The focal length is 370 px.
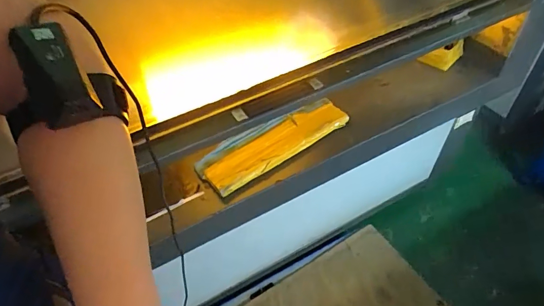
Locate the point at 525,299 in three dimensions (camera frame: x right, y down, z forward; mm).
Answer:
(960, 554, 1424)

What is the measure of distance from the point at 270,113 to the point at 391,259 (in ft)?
2.843

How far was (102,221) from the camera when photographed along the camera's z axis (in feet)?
0.859

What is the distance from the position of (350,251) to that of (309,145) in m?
0.600

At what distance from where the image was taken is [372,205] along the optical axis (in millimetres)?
1460

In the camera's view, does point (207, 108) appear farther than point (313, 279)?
No

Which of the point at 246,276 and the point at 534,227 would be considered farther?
the point at 534,227

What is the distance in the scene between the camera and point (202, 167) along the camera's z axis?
2.952 ft

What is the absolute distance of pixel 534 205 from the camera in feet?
5.356

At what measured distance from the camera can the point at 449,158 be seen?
1684 mm

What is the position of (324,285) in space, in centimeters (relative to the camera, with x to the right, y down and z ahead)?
(18.1, 45.7, 130.0)

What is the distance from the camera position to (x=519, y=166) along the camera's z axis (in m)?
1.638

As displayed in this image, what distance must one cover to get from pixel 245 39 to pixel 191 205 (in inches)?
35.31

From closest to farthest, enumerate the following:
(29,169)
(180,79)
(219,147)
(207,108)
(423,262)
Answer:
1. (29,169)
2. (207,108)
3. (219,147)
4. (180,79)
5. (423,262)

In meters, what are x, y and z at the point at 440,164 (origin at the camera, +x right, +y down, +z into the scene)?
(0.738, 0.049, 1.634)

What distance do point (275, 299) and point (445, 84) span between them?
0.892 metres

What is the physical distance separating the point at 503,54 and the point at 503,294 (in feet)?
3.114

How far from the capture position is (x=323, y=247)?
1408mm

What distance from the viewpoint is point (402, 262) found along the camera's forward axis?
1.304 meters

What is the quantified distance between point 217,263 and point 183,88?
2.168ft

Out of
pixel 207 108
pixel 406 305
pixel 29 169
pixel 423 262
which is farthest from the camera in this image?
pixel 423 262

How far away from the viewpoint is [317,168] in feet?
2.950

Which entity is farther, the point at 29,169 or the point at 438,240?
the point at 438,240
